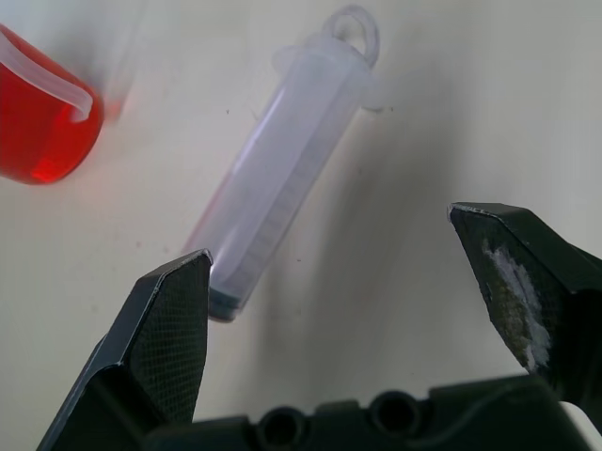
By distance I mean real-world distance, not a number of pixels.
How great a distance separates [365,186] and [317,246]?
3.1 centimetres

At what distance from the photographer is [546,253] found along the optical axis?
65 millimetres

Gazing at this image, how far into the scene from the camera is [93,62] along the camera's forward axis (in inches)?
9.35

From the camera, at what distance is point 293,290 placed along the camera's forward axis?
144 mm

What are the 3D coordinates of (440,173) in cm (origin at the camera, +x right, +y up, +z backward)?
(5.6, 2.0, -14.5)

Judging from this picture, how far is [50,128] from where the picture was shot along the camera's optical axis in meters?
0.209

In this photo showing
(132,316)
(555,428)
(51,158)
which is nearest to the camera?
(555,428)

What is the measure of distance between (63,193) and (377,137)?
175 millimetres

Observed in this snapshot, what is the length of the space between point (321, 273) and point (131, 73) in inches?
6.96

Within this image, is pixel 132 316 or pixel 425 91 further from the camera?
pixel 425 91

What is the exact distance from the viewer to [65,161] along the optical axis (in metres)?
0.213

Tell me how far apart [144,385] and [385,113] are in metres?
0.138

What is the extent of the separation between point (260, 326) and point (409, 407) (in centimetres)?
9.5

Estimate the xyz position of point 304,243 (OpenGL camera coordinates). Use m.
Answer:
(0.003, -0.008, -0.149)

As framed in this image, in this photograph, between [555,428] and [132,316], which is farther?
[132,316]

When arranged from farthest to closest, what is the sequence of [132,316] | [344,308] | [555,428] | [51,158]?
[51,158]
[344,308]
[132,316]
[555,428]

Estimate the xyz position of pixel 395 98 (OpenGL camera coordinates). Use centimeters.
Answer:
(4.3, 5.5, -16.0)

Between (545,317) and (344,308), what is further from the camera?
(344,308)

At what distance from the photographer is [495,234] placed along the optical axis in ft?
0.253

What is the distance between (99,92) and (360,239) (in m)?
0.190

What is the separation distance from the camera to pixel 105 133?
0.214m

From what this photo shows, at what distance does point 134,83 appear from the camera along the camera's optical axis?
0.221m

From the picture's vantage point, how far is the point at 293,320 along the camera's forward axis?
0.141m
